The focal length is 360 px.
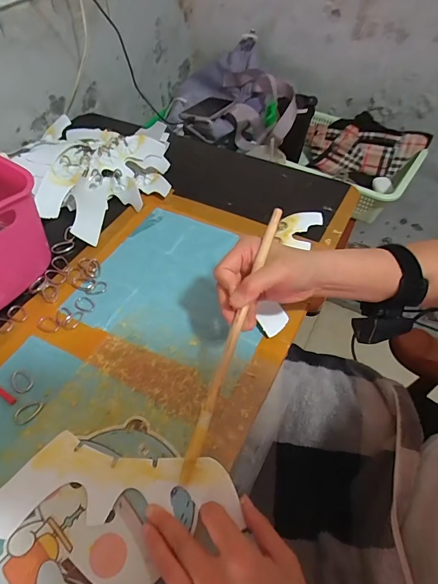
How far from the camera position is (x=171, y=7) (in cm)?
93.4

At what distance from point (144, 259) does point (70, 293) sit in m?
0.110

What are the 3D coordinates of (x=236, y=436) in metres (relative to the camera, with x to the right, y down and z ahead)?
(0.017, 0.146, 0.352)

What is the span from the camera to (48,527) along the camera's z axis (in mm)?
296

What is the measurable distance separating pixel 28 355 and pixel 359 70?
1.052 meters

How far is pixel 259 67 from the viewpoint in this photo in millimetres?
884

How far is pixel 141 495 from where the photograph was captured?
312mm

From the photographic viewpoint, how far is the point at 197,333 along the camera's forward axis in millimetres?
427

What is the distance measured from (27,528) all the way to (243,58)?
999 millimetres

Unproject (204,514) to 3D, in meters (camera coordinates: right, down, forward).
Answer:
(-0.012, 0.178, 0.276)

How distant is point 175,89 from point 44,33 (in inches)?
18.52

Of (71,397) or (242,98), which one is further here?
(242,98)

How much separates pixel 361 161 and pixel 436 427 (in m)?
0.672

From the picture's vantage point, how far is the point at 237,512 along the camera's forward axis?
0.303 m

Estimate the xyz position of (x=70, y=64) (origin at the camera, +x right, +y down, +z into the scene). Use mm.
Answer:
(-294, -448, 719)

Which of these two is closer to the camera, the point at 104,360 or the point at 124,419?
the point at 124,419

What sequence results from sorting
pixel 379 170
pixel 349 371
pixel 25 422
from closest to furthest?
pixel 25 422 → pixel 349 371 → pixel 379 170

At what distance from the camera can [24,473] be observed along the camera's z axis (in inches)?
12.64

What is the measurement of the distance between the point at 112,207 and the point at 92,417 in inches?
14.36

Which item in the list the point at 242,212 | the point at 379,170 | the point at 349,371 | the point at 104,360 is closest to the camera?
the point at 104,360

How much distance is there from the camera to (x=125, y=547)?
0.289 metres

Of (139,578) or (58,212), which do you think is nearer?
(139,578)

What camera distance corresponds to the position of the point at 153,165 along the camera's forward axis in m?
0.609
